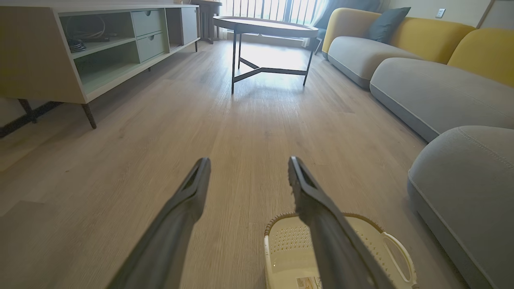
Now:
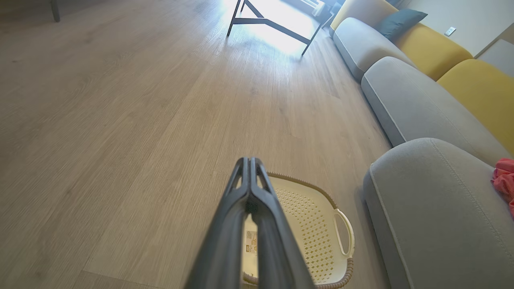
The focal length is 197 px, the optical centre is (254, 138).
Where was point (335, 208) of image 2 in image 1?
[381, 232]
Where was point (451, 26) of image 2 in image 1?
[440, 8]
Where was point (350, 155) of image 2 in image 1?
[385, 166]
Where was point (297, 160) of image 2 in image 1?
[329, 189]
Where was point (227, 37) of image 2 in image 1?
[232, 94]
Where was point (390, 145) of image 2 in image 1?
[424, 142]
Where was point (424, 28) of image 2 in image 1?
[413, 20]
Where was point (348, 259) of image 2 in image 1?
[413, 286]
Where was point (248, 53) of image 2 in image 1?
[253, 102]
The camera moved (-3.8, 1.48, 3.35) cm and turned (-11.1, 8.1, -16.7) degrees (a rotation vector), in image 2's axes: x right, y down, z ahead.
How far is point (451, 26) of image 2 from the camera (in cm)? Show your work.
In image 1: (440, 8)
Lens distortion: too large to triangulate
Estimated depth ≈ 190.8 cm
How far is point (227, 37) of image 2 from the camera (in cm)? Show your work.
In image 1: (232, 94)
Lens distortion: small
Without the rotation = (232, 94) rotated by (11.1, -8.1, 16.7) degrees = (222, 41)
Disparity in x = 222 - 227 = -5 px, too small to triangulate
Estimated depth ≈ 130.5 cm
